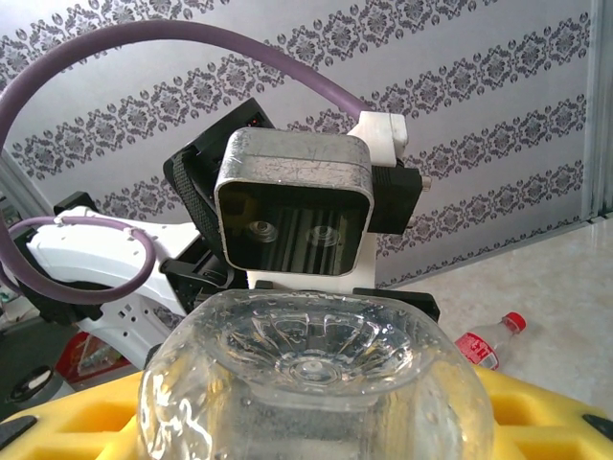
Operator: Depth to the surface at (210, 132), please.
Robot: From the viewpoint of this photo, the surface at (210, 132) is 188 mm away.
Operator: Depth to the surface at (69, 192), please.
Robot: From the viewpoint of this photo, the surface at (69, 192) is 672 mm away.
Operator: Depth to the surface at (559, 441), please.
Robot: From the viewpoint of this photo, the surface at (559, 441) is 57 mm away.
